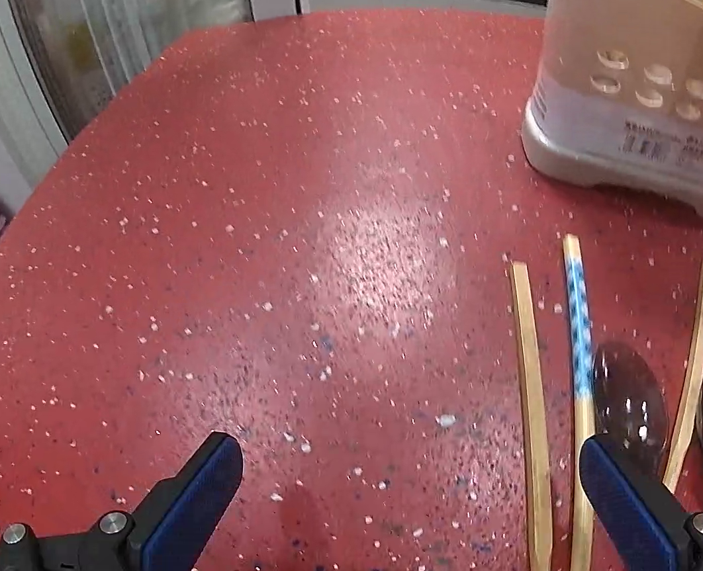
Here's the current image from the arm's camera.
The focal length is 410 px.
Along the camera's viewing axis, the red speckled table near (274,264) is nineteen centimetres out.
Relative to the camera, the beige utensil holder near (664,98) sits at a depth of fourteen centimetres.
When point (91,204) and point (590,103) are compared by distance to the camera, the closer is point (590,103).
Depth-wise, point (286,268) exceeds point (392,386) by four centimetres.
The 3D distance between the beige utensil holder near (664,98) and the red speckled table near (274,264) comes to twenty-one centimetres.
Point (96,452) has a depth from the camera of fourteen centimetres.
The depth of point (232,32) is forty-seven centimetres.
